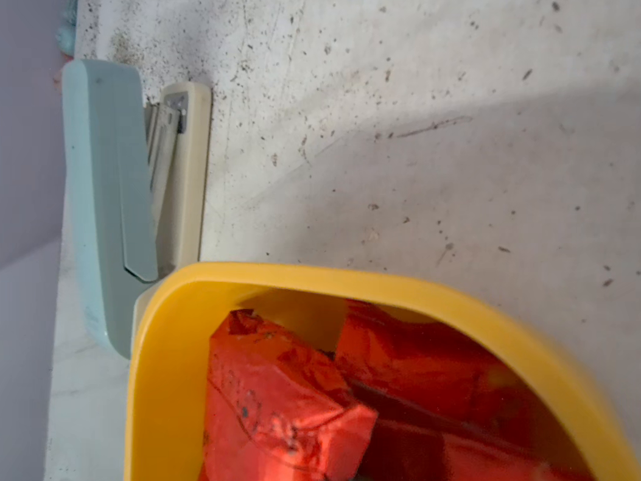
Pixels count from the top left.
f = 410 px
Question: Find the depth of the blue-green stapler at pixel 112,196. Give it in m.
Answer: Close to 0.212 m.

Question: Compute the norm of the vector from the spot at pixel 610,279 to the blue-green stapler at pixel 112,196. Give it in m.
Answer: Around 0.213 m.

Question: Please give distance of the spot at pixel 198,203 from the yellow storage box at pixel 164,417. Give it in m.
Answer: 0.122 m or so.

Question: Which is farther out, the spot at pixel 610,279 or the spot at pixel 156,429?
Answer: The spot at pixel 156,429 is farther.

